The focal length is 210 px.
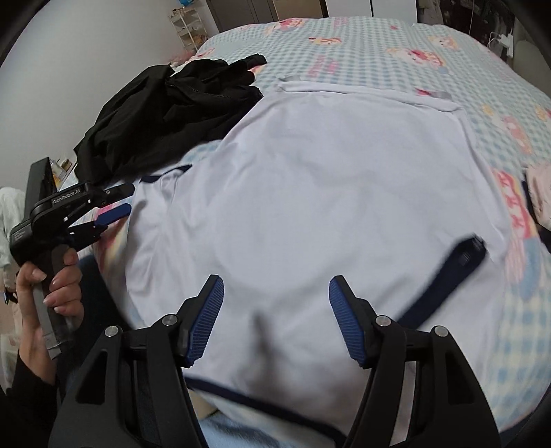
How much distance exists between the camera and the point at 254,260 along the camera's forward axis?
0.579 feet

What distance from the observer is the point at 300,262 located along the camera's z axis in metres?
0.17

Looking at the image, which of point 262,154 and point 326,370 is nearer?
point 326,370

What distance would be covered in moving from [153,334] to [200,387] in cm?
12.1

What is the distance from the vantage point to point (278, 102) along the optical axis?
32.4 cm

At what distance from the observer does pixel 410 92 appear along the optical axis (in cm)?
27.9

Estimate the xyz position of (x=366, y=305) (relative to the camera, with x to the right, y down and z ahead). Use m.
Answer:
(0.042, 0.036, 0.085)

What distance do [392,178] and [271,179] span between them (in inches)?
5.11

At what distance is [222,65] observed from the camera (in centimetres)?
39.4

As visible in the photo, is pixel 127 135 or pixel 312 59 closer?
pixel 127 135

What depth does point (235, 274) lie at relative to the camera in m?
0.18

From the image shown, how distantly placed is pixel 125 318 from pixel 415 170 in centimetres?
37.0

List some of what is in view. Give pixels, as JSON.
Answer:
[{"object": "bed", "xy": [396, 41]}]

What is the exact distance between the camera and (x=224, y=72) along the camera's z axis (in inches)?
14.69

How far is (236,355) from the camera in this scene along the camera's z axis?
145 mm

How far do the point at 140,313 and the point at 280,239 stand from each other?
0.17m

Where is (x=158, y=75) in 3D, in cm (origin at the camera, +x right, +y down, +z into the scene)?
(-23.6, -30.7, 30.5)
